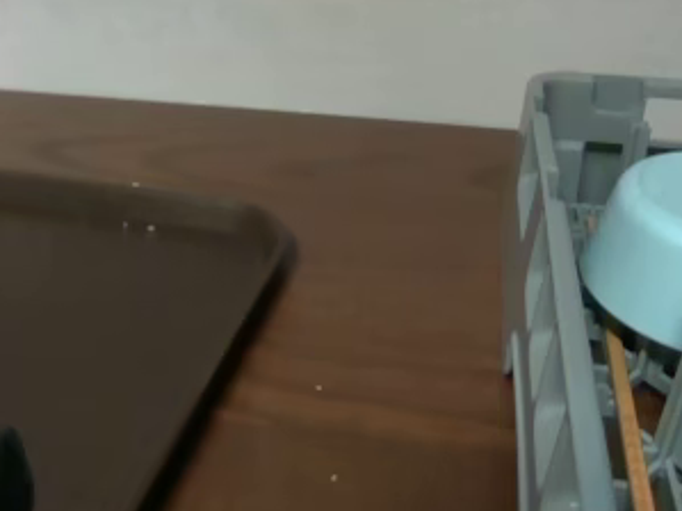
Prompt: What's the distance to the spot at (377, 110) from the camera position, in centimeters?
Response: 61.5 cm

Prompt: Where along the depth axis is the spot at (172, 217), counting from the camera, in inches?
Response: 18.6 in

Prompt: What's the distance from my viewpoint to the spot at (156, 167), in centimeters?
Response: 54.0 cm

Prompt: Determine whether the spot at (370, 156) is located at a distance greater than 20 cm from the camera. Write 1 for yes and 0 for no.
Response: 1

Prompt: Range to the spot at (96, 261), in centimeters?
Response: 43.3 cm

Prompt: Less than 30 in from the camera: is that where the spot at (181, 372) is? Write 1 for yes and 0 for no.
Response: 1

